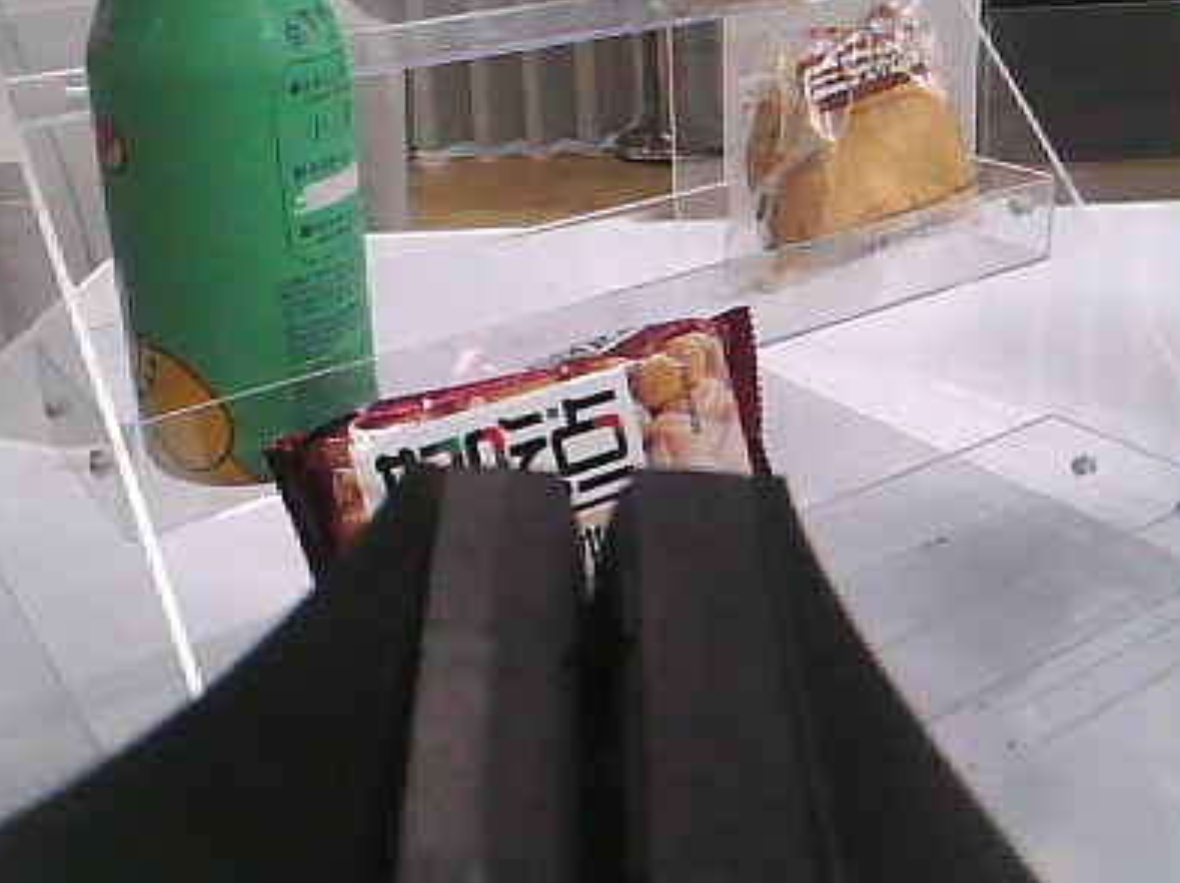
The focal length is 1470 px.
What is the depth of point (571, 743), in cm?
8.4
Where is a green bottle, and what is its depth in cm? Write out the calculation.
Pixel: (226, 97)
Edges: (87, 82), (347, 50)
Apparent span = √((347 - 87)² + (82 - 50)²) = 262 px
Real span ≈ 6.4 cm
Distance = focal length · real span / apparent span = 1470 · 6.4 / 262 = 35.9 cm
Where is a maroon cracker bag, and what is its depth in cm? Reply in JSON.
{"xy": [538, 439], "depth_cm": 37.3}
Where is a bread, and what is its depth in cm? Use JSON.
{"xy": [863, 142], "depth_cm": 49.5}
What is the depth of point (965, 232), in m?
0.522
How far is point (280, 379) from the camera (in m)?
0.377
